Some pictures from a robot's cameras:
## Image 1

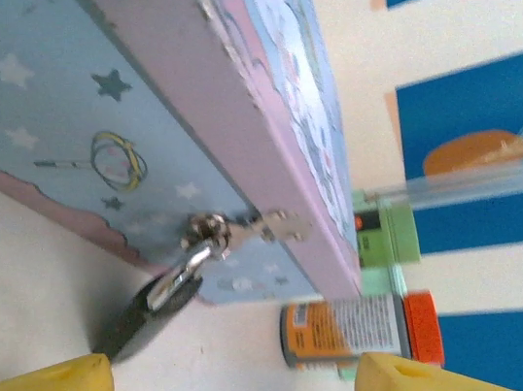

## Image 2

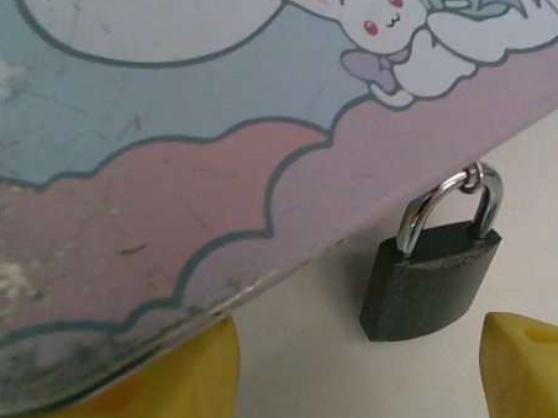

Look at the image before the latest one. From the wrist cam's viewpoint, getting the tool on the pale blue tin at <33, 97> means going up.
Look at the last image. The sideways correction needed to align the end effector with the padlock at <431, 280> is 0.7 inches right.
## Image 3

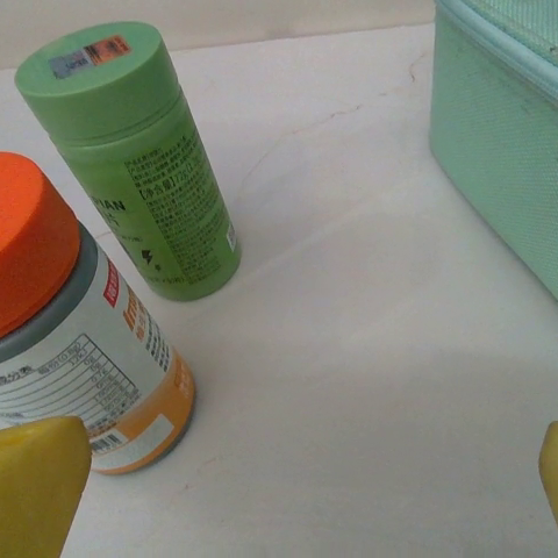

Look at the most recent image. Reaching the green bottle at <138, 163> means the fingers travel 2.4 inches left, 1.5 inches up and 3.4 inches forward.
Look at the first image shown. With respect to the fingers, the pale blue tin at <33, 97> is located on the left.
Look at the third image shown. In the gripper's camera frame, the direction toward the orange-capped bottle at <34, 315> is up.
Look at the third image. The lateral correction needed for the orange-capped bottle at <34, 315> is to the left.
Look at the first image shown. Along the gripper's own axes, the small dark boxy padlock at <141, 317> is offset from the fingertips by 1.0 inches left, 0.1 inches up and 0.7 inches forward.
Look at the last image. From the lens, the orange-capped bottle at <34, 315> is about 4.1 inches away.
